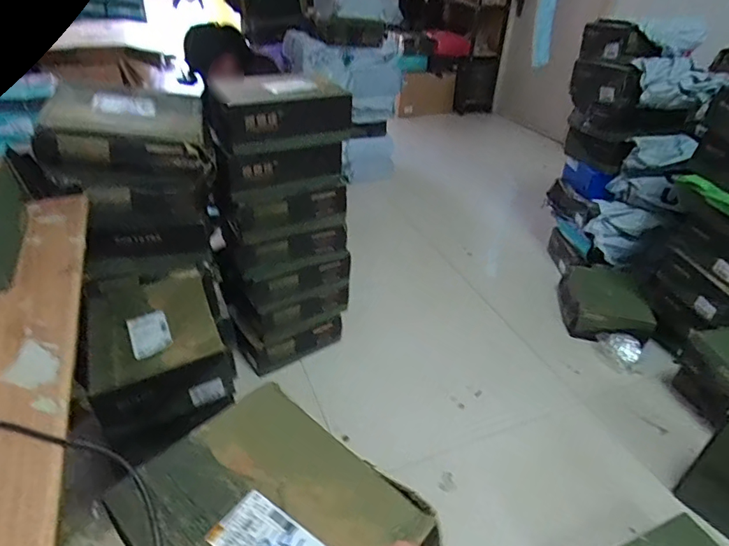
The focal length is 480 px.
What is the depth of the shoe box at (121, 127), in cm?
110.2
